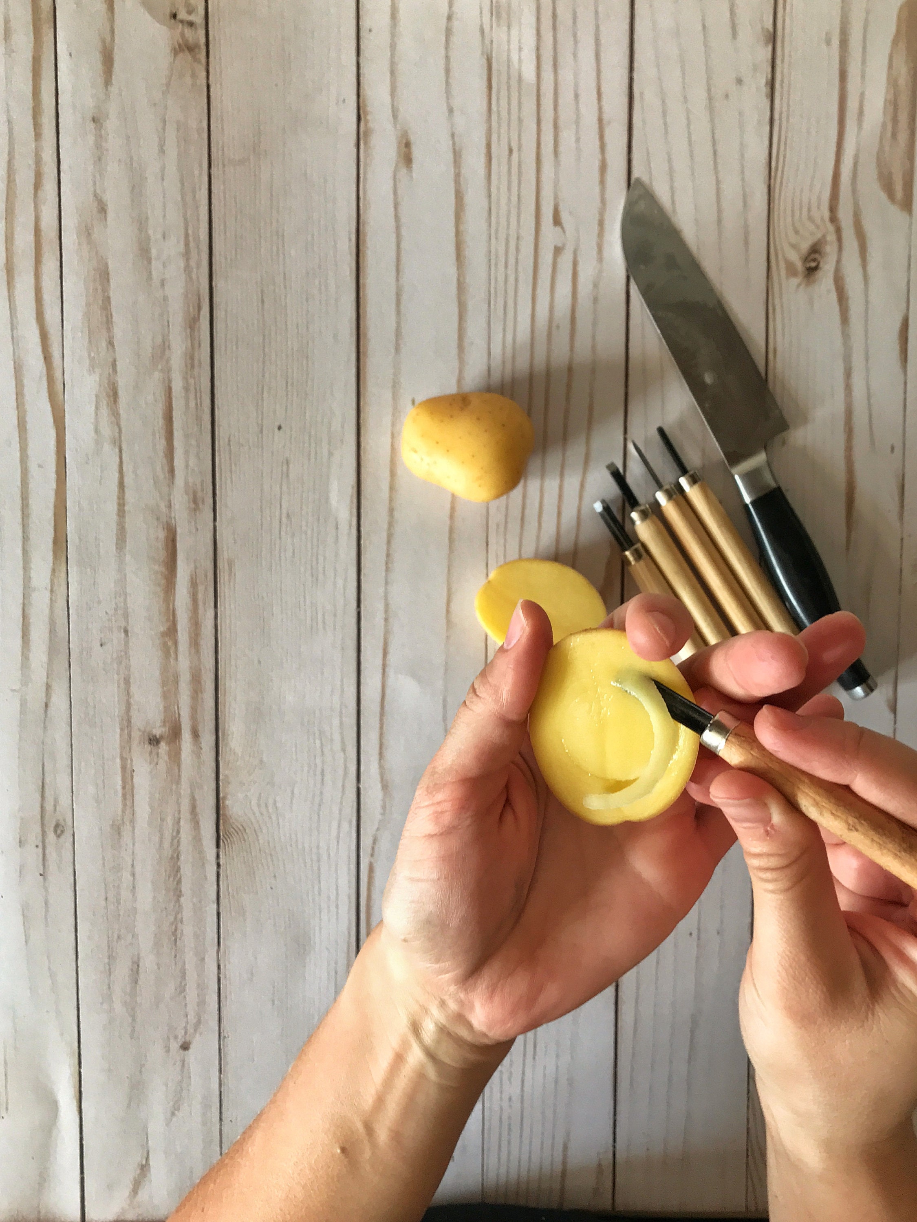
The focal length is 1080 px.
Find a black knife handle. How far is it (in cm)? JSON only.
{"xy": [799, 571], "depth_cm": 55.4}
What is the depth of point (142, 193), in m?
0.575
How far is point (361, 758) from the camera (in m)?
0.592
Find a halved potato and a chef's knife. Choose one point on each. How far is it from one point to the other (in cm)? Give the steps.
Halved potato: pixel (609, 728), depth: about 40.6 cm
Chef's knife: pixel (728, 406), depth: about 56.7 cm
Difference across the image: about 17.4 cm
Depth difference = 56.7 - 40.6 = 16.1 cm
Total distance = sqrt(difference across the image^2 + depth difference^2) = sqrt(17.4^2 + 16.1^2) = 23.7 cm
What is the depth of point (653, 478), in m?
0.571
